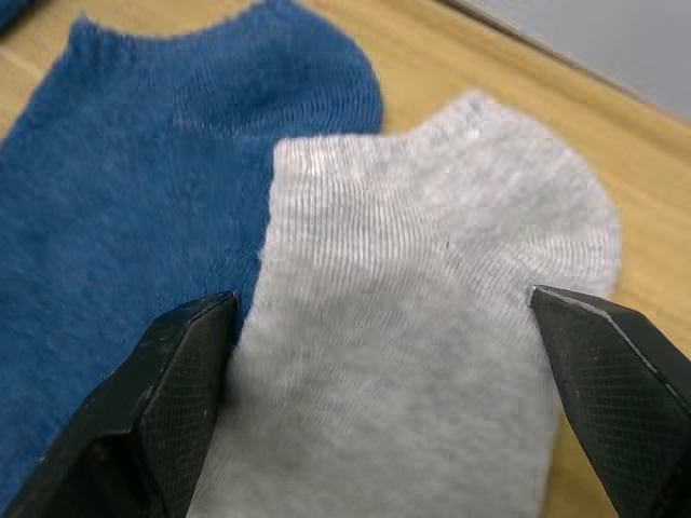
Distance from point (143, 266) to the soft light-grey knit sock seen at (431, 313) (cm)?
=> 7.0 centimeters
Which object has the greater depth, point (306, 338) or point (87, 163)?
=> Point (87, 163)
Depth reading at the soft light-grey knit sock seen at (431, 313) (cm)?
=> 9.4 centimeters
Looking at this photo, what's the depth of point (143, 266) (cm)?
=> 10.3 centimeters
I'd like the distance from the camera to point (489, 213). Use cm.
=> 10.4 centimeters
